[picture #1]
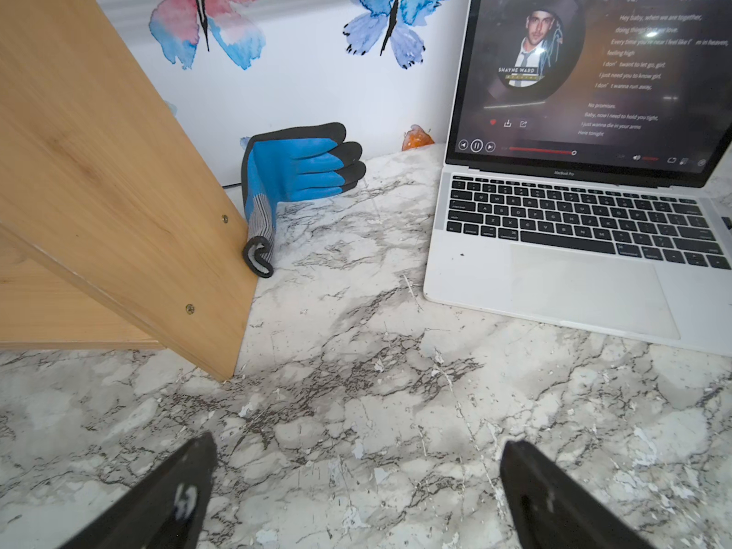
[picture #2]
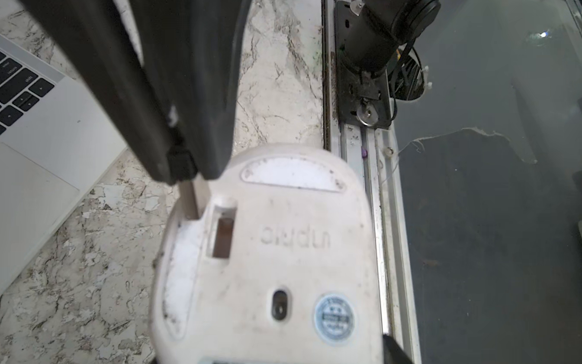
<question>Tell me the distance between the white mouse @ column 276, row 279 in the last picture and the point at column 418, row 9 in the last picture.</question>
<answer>0.328 m</answer>
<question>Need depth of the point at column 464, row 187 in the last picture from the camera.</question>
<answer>0.396 m</answer>
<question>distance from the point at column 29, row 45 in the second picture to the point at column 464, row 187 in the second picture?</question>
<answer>0.535 m</answer>
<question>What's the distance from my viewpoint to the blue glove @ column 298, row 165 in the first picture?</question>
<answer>0.373 m</answer>
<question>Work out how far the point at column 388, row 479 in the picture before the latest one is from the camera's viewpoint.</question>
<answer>0.224 m</answer>
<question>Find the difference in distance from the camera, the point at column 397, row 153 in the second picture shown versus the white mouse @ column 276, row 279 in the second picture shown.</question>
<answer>0.307 m</answer>
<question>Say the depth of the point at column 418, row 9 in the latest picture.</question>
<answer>0.308 m</answer>
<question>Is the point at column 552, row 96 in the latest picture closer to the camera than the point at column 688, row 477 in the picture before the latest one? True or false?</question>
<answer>false</answer>
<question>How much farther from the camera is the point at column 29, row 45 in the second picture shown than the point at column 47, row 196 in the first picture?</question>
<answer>0.138 m</answer>
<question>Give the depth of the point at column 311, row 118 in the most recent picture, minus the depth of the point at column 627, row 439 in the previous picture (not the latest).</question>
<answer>0.134 m</answer>
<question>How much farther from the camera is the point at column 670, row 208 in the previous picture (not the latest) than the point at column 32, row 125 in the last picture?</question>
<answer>0.101 m</answer>
